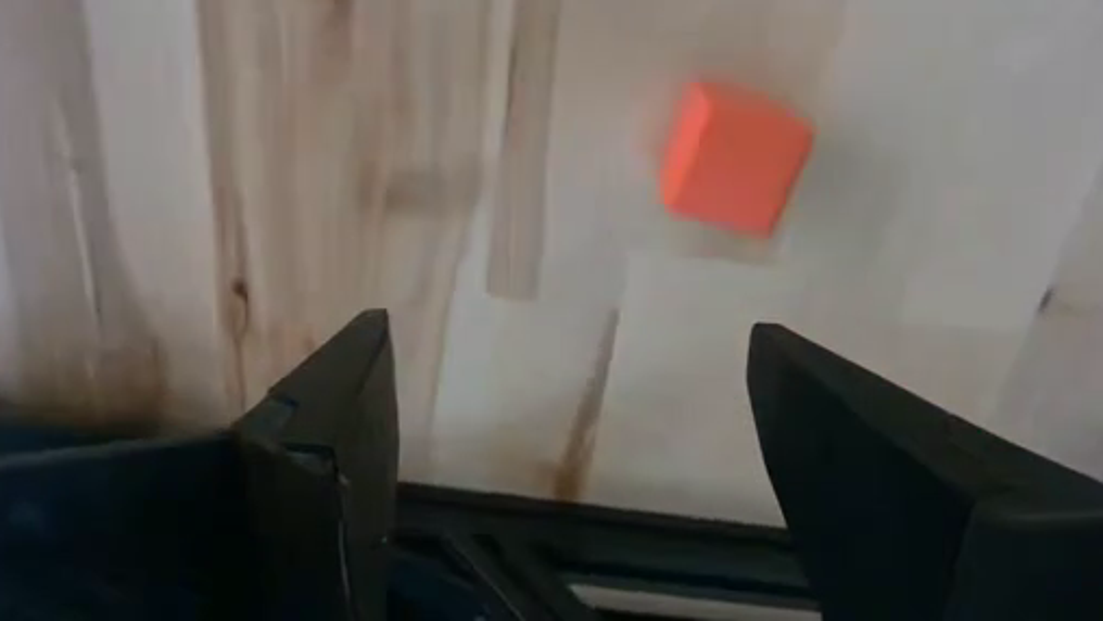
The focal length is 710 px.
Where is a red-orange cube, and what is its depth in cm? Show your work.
Position in the image: (741, 140)
Edge pixels: (671, 139), (795, 177)
Size in the image = √((795 − 671)² + (177 − 139)²) = 130 px
Actual size ≈ 3.4 cm
Distance = focal length × actual size ÷ size in the image = 710 × 3.4 ÷ 130 = 18.6 cm
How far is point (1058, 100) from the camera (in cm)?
19.4
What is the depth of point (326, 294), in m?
0.23
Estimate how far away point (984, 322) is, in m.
0.22
